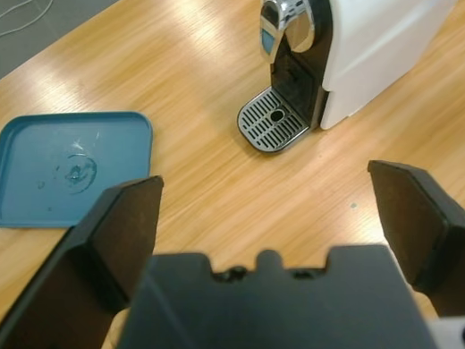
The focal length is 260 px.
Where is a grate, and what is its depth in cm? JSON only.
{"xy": [269, 123], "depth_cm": 35.9}
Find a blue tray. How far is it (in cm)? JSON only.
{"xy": [56, 160], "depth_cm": 38.7}
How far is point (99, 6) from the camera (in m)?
1.440
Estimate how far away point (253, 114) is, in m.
0.362
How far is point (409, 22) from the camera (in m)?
0.258
